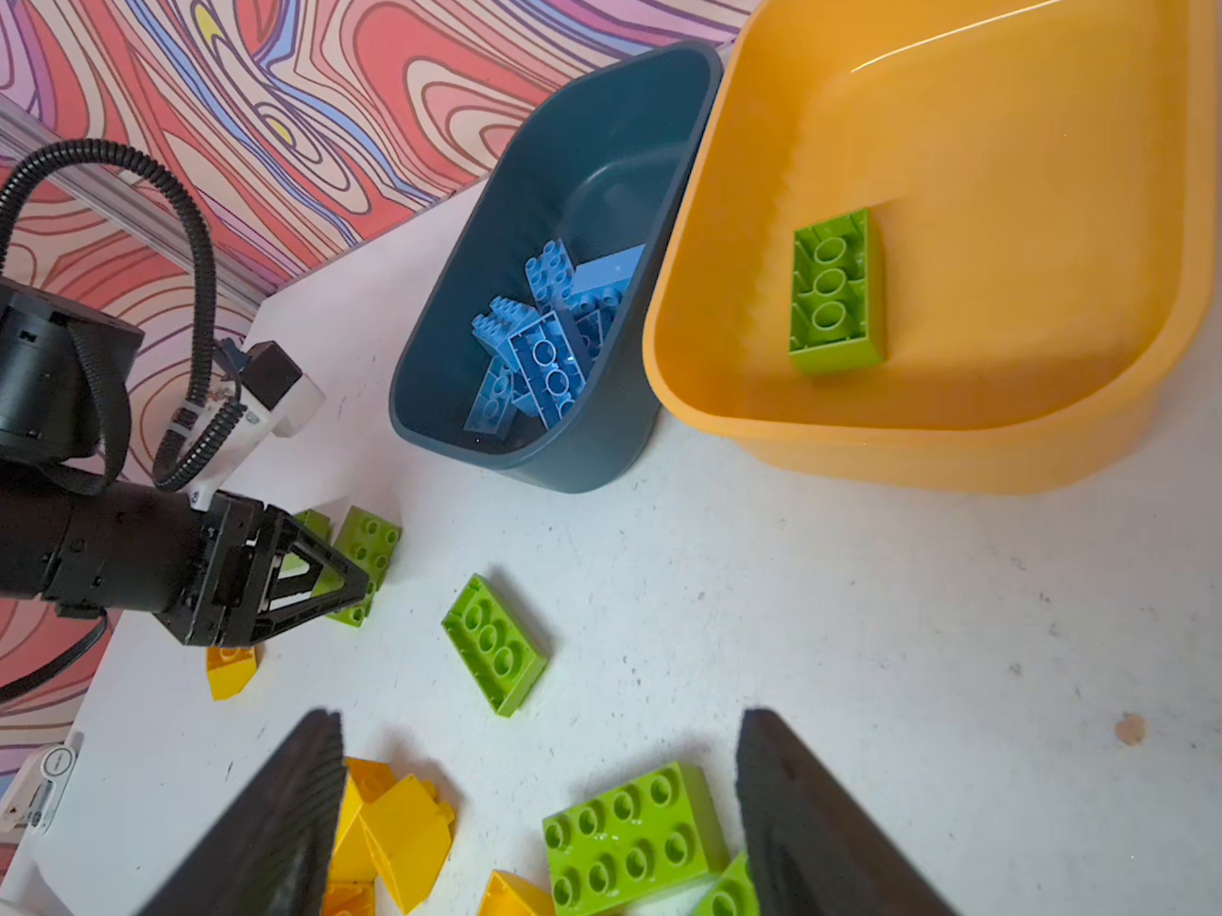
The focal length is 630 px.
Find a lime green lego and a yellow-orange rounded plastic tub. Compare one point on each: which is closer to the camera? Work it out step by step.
Lime green lego: at (638, 842), depth ~ 22.0 cm
Yellow-orange rounded plastic tub: at (972, 78), depth ~ 29.4 cm
Comparison: 22.0 < 29.4
Closer to the camera: lime green lego
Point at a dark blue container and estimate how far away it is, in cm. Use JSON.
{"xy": [588, 181], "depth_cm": 45.5}
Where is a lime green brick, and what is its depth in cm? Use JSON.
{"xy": [840, 271], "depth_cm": 26.7}
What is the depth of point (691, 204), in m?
0.285
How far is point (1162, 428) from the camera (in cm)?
19.6
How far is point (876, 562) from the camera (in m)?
0.231
